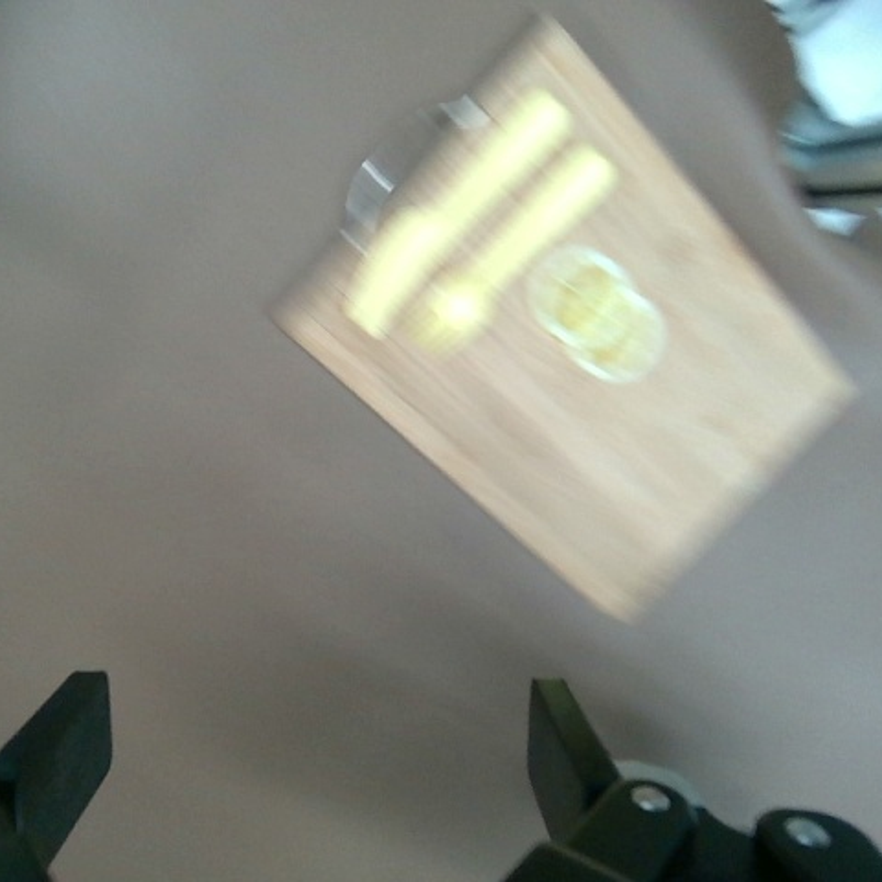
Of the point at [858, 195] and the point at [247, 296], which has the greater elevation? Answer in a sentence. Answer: It's the point at [858, 195].
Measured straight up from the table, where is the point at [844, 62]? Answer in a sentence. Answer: Its height is 2.4 centimeters.
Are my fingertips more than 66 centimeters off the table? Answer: no
